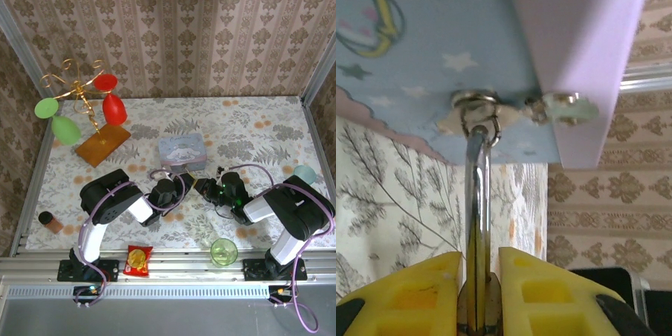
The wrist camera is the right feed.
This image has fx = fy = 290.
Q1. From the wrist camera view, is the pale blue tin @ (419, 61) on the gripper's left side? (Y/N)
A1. Y

